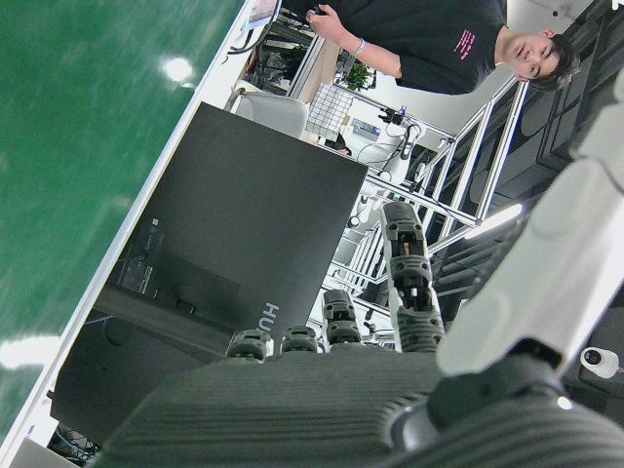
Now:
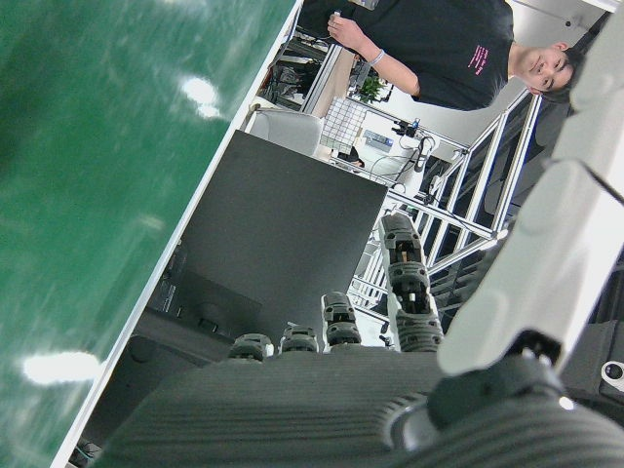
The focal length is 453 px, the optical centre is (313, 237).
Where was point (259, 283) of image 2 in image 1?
[238, 264]
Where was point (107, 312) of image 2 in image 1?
[60, 280]
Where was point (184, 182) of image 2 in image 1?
[145, 145]
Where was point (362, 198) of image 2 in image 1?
[342, 178]
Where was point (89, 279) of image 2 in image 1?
[33, 240]
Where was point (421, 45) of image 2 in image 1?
[407, 29]
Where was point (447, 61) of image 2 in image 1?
[433, 46]
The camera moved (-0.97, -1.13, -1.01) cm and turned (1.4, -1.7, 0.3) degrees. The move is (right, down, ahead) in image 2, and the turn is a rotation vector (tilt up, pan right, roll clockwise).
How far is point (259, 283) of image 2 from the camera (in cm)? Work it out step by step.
Same point in image 1: (238, 264)
Lens distortion: small
Without the rotation = (238, 264) rotated by (-1.4, 1.7, -0.3) degrees = (252, 275)
Disparity in y = 275 - 283 = -8 px, too small to triangulate
Estimated depth ~ 62.1 cm
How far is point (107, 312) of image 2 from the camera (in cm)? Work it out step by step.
Same point in image 1: (60, 280)
Lens distortion: small
Without the rotation = (60, 280) rotated by (-1.4, 1.7, -0.3) degrees = (77, 292)
Disparity in x = 77 - 107 = -30 px
Pixels from centre = 77 - 313 = -236 px
Depth = (focal length * move right - pixels from centre * move ahead) / disparity = (453 * (-0.97) - (-236) * (-1.01)) / (-30) = (-439.41 - 238.36) / (-30) = -677.77 / (-30) = 22.6 cm
